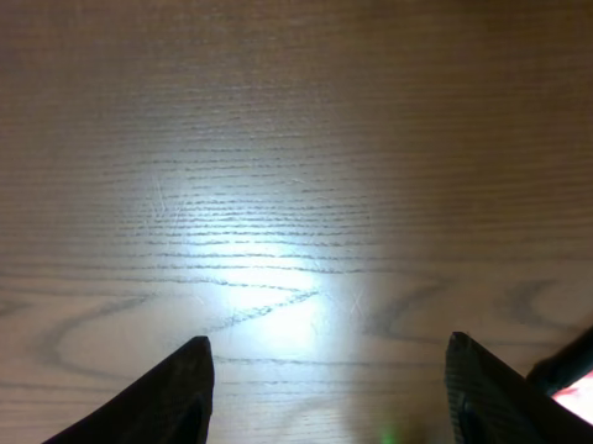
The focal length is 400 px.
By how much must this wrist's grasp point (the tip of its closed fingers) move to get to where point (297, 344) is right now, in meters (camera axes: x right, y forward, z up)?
(-0.006, 0.189, -0.052)

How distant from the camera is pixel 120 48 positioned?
210 mm

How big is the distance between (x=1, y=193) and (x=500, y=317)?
1.072 feet

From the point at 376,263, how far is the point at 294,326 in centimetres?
7.2

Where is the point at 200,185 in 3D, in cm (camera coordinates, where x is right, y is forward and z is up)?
(-5.5, 23.9, 2.1)

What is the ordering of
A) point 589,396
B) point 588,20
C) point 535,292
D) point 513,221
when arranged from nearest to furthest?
point 588,20 < point 513,221 < point 535,292 < point 589,396

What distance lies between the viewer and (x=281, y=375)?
296mm

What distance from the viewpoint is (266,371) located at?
0.295m

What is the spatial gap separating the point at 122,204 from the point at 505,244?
0.239 metres

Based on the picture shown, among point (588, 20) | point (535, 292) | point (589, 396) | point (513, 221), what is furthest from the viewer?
point (589, 396)

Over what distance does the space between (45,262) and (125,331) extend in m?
0.067

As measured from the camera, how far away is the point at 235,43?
0.208m

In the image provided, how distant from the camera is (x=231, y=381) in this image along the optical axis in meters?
0.299

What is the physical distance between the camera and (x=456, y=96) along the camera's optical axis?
214 millimetres

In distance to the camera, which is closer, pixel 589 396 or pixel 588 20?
pixel 588 20

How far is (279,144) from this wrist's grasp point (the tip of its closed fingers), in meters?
0.155

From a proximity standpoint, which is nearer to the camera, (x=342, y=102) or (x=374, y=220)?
(x=342, y=102)

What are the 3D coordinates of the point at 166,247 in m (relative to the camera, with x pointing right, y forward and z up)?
(-0.080, 0.255, -0.016)

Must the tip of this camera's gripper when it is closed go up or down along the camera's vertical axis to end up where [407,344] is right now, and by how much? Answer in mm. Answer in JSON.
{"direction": "down", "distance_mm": 54}

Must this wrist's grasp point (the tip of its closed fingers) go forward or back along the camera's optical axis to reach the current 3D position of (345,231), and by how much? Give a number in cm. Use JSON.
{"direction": "forward", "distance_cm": 15.4}

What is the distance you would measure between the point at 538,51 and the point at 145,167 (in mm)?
225

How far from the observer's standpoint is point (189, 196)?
0.242m

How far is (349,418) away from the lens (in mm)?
313

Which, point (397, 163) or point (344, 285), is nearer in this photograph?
point (397, 163)

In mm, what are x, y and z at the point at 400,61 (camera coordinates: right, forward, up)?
(56, 208, 85)

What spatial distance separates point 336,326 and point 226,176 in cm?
12.7

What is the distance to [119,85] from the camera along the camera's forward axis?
217 mm
